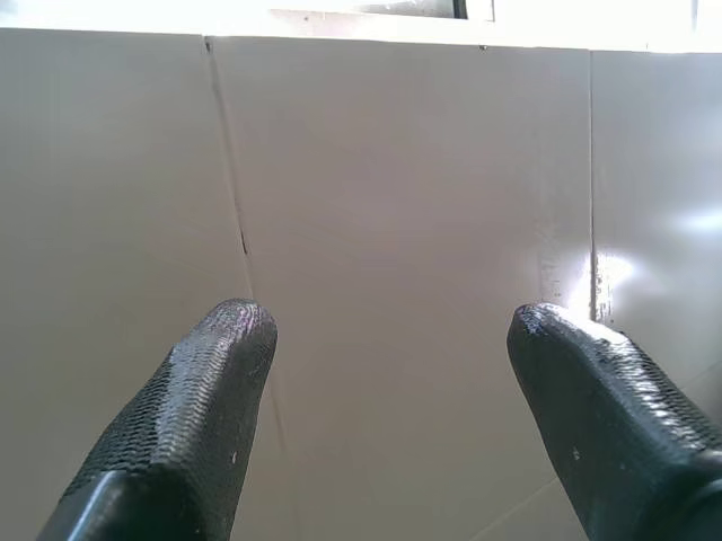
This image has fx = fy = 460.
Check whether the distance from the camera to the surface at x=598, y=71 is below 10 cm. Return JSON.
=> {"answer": false}
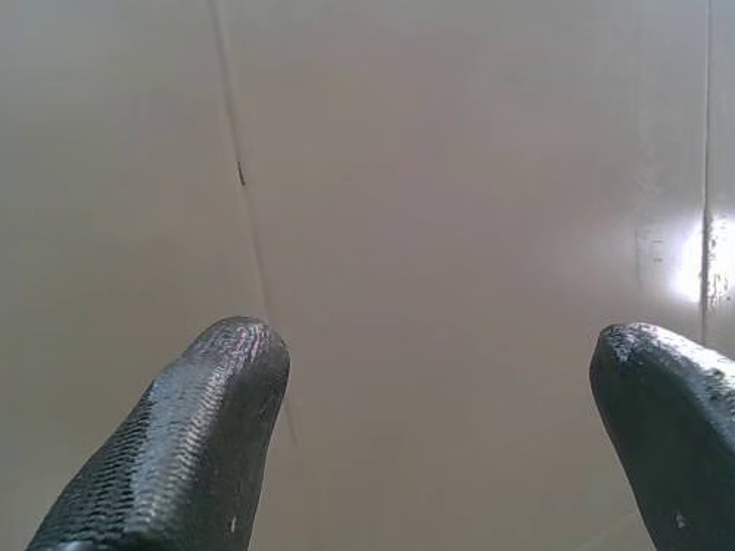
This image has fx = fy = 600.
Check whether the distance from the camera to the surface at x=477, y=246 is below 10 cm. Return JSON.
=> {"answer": false}
